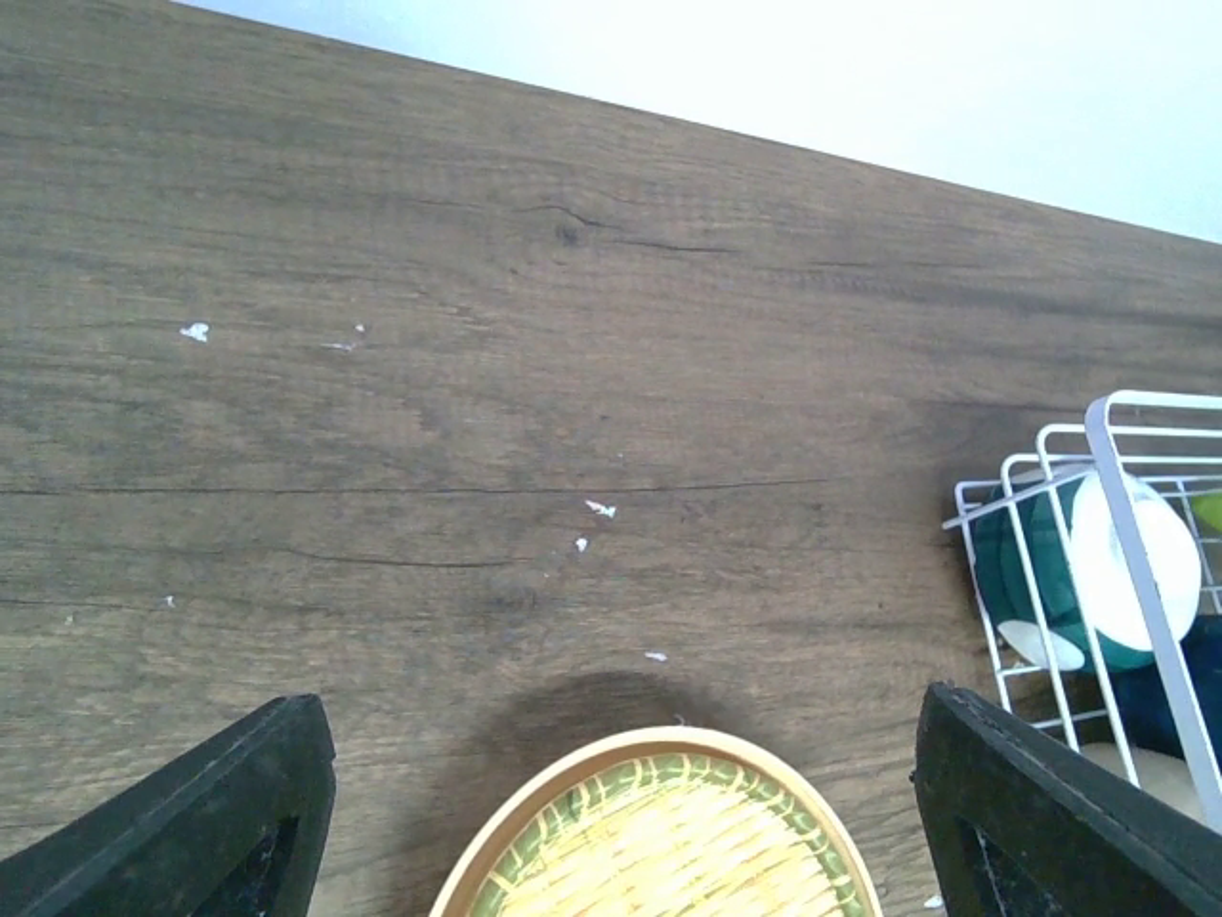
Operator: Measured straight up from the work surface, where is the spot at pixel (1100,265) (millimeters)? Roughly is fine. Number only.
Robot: 0
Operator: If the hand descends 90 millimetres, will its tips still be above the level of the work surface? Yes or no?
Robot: yes
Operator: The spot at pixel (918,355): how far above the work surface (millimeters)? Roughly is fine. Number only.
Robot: 0
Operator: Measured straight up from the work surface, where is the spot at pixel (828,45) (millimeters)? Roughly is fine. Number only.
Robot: 70
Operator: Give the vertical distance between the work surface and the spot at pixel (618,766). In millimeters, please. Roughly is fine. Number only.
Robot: 28
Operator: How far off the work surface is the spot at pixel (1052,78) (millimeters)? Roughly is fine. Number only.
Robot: 92
